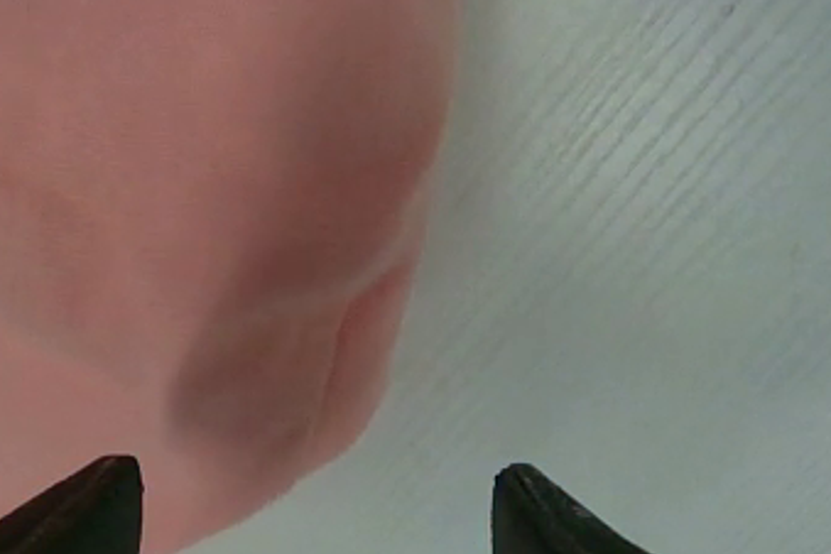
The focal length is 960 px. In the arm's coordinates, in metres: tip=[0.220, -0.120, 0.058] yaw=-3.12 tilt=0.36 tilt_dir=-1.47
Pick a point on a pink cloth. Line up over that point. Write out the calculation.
Pink cloth: pixel (8, 101)
Spot straight below the gripper: (325, 349)
Error right in the picture ≈ -0.054 m
Error up in the picture ≈ 0.047 m
Picture right, in the arm's axes = (cos(yaw), sin(yaw)) = (cos(-3.12), sin(-3.12)) = (-1.000, -0.022)
Picture up, in the arm's axes = (-sin(yaw), cos(yaw)) = (0.022, -1.000)
Move = error right * picture right + error up * picture up = -0.054 * (-1.000, -0.022) + 0.047 * (0.022, -1.000) = (0.055, -0.046) m
New position = tip + move = (0.220, -0.120) + (0.055, -0.046) = (0.275, -0.166) m
Length of the move = sqrt(0.055^2 + (-0.046)^2) = 0.072 m
Lined up before moving (within 0.02 m)? 0.072 >= 0.02, so no
